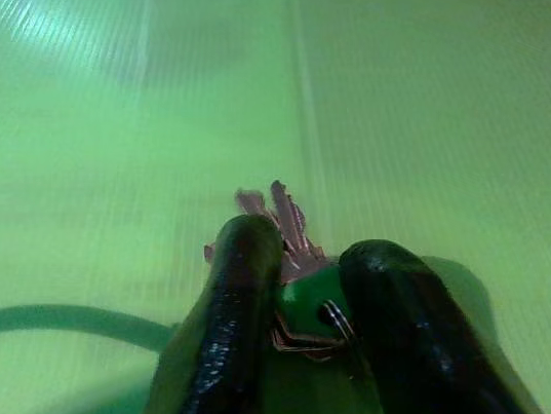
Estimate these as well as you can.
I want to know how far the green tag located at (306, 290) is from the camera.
roughly 106 millimeters
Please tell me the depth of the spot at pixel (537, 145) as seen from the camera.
roughly 147 millimeters
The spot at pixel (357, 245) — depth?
roughly 102 millimeters
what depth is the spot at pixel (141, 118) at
roughly 151 millimeters
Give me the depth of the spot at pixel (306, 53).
roughly 172 millimeters
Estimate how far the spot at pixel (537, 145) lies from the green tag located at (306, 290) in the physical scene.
roughly 103 millimeters
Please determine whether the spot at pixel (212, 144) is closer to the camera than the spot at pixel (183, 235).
no
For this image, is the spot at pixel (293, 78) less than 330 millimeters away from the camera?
yes
